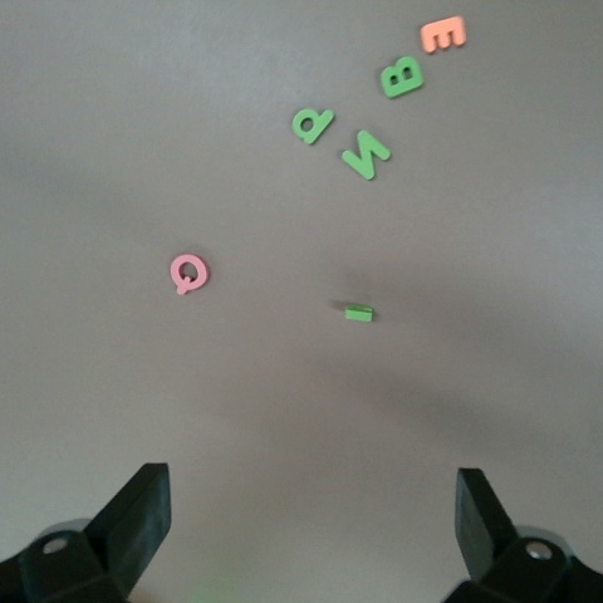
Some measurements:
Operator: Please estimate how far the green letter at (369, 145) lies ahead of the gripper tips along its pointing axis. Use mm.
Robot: 259 millimetres
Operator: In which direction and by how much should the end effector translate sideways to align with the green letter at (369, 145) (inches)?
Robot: 1.2 inches to the right
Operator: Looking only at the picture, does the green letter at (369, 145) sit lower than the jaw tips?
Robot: no
